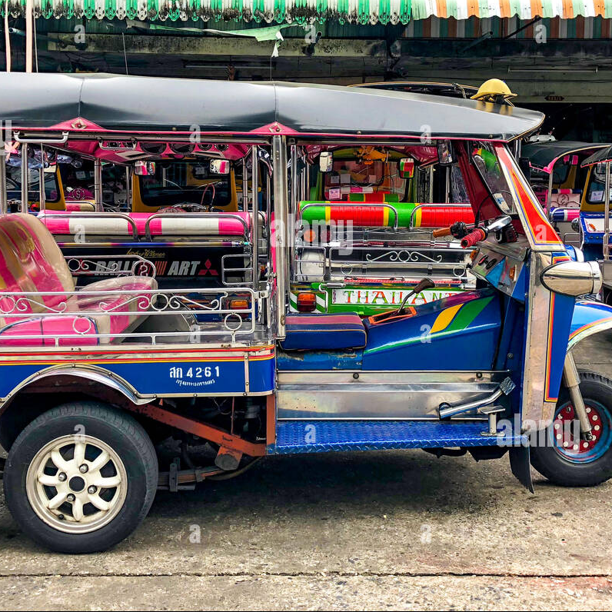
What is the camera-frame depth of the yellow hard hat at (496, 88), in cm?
451.6
